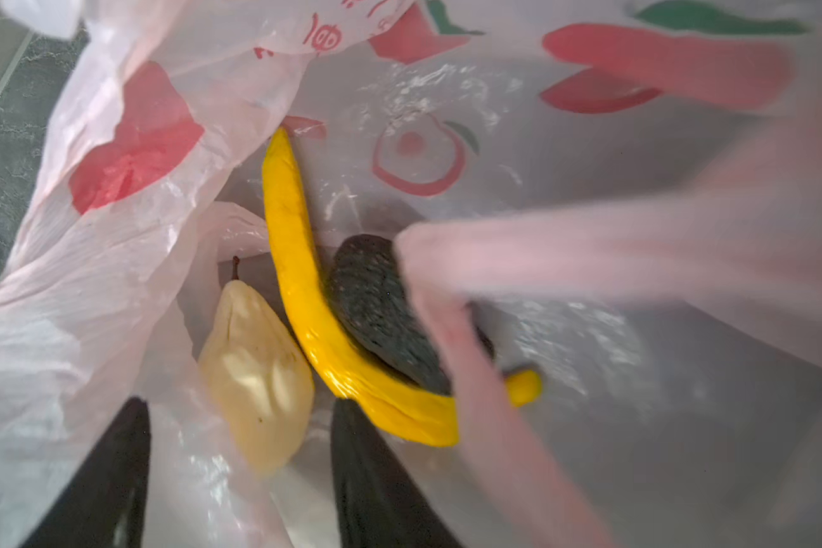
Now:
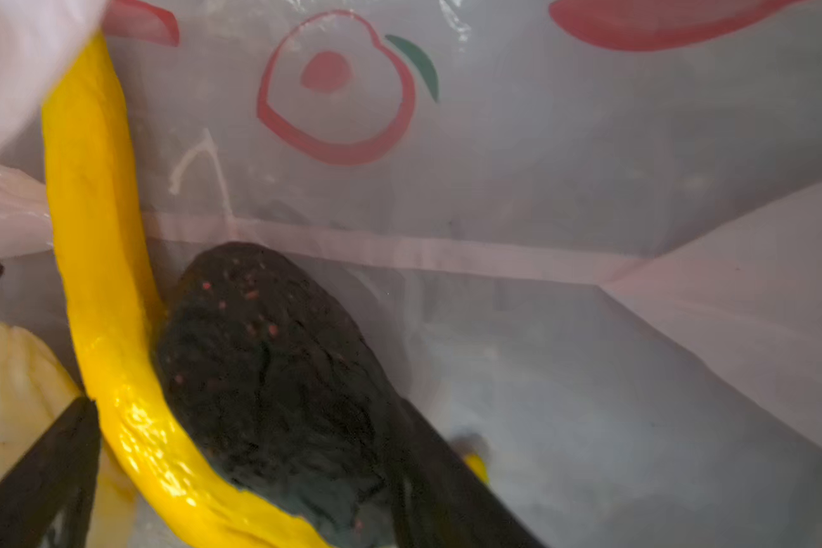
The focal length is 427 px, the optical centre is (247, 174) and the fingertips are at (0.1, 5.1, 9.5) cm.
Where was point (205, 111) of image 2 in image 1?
[344, 172]
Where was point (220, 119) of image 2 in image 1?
[352, 176]
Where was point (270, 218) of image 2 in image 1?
[385, 229]
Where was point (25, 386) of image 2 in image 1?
[258, 309]
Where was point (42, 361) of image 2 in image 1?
[263, 302]
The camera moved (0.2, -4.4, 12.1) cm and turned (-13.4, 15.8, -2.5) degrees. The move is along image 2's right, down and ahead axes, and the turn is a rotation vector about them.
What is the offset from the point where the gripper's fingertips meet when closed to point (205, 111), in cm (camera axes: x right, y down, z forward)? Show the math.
In image 1: (344, 172)
Lens distortion: small, but non-square pixels can throw off triangulation
Depth by eye ~ 14.7 cm
Right of the camera ~ -1.4 cm
Down from the camera ~ -2.0 cm
Offset = (right, down, depth) - fingertips = (-1.4, -2.0, 14.7) - (0.1, 5.1, 9.5) = (-1.5, -7.1, 5.2) cm
Between the fingers? no
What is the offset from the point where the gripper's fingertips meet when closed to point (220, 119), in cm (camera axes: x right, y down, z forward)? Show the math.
In image 1: (352, 176)
Lens distortion: small, but non-square pixels can throw off triangulation
Depth by eye ~ 14.6 cm
Right of the camera ~ -0.9 cm
Down from the camera ~ -1.7 cm
Offset = (right, down, depth) - fingertips = (-0.9, -1.7, 14.6) - (0.1, 5.1, 9.5) = (-1.0, -6.8, 5.1) cm
Between the fingers? no
